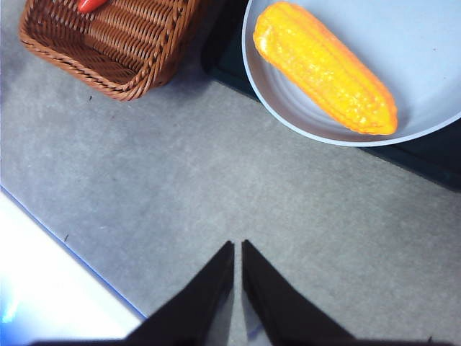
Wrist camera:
**Taking depth into account, what's the distance between the plate at (425,43) and the corn at (324,66)? Answer in a sentence.**
I get 0.087 meters.

**Can you tell how far the plate is from the camera? Tell me briefly.**
Depth: 0.249 meters.

**Along whichever side is longest, how long is the corn? Tell me briefly.**
Estimated 0.134 meters.

